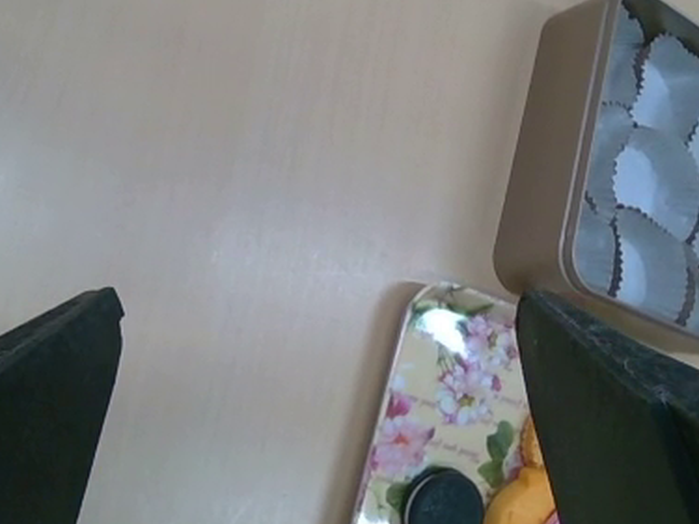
camera-nearest of point <129, 23> and the tray @ <444, 353>	point <129, 23>
the tray @ <444, 353> ↔ the black cookie @ <442, 513> distance	81 mm
depth of the black cookie @ <442, 513>	379 mm
real distance point <86, 217> to point <625, 140>	316 mm
measured depth of point <13, 267>	299 mm
point <675, 476> z-depth	82 mm
